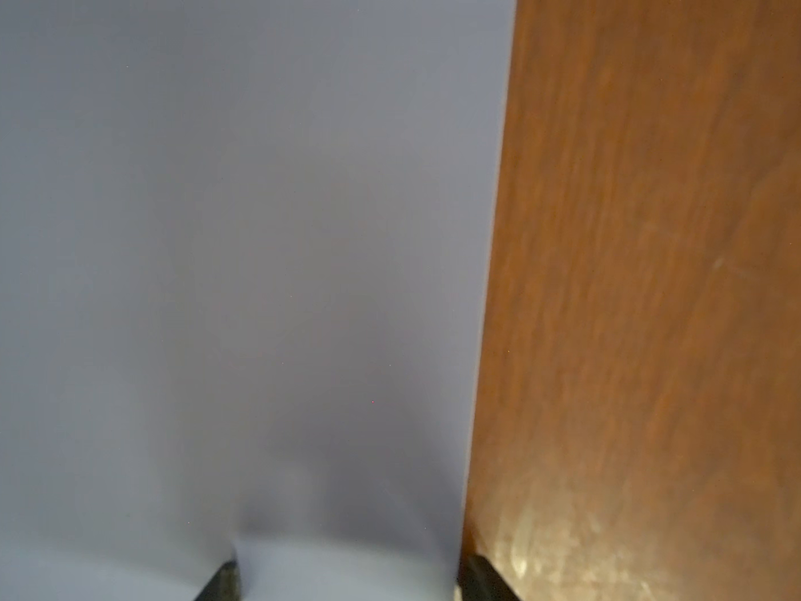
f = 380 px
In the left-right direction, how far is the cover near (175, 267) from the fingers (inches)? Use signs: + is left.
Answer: 1.6
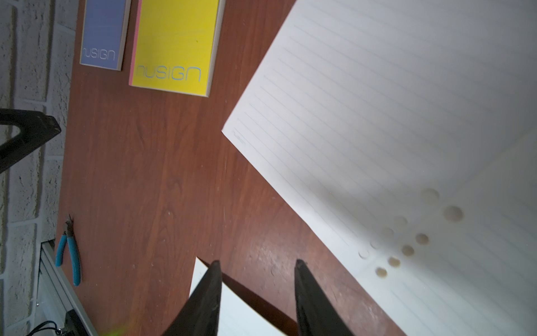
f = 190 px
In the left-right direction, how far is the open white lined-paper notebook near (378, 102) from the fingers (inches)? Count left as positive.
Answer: -2.7
